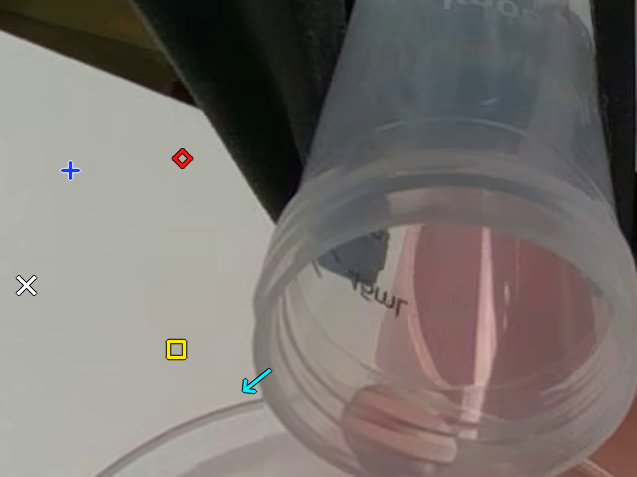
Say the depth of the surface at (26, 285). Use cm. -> Roughly 26.8 centimetres
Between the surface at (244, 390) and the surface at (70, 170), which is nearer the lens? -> The surface at (244, 390)
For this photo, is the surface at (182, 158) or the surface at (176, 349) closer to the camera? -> The surface at (176, 349)
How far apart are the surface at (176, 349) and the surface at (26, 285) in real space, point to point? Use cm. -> Roughly 4.0 centimetres
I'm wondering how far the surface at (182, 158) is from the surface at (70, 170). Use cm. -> Roughly 3.9 centimetres
